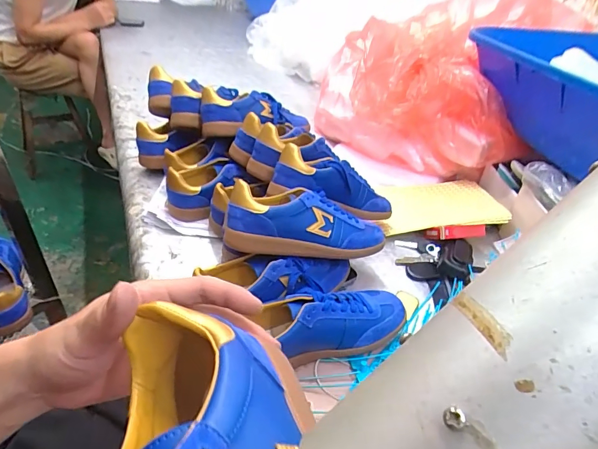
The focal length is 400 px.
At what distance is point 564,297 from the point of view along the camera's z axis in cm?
9.2

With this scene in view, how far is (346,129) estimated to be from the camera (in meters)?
0.991

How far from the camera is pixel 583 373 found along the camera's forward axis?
84 millimetres

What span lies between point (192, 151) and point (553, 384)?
77.2 cm

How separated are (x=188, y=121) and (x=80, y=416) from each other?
525 millimetres

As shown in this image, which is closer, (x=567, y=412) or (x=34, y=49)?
(x=567, y=412)

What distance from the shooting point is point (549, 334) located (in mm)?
89

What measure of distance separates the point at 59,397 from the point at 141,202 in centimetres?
53.7

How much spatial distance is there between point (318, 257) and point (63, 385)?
1.172 feet

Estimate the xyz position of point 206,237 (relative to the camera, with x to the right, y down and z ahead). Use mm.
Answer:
(-161, 23, 699)

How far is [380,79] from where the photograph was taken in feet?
2.724

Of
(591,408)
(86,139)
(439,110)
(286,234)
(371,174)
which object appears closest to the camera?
(591,408)

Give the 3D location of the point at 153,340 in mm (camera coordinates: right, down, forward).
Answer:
(-83, 66, 228)

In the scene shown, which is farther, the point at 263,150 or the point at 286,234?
the point at 263,150

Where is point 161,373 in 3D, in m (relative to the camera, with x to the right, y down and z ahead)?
(-0.080, 0.086, 0.234)

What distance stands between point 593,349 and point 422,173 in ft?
2.934

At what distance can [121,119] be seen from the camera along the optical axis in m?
1.024

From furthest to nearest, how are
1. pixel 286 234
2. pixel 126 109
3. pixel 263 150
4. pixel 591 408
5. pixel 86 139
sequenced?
pixel 86 139 → pixel 126 109 → pixel 263 150 → pixel 286 234 → pixel 591 408

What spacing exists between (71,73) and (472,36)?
5.278 ft

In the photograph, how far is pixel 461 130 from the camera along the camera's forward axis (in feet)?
2.742

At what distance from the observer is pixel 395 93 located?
82.5cm

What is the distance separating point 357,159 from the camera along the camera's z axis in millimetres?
984

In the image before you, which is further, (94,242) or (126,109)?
(94,242)
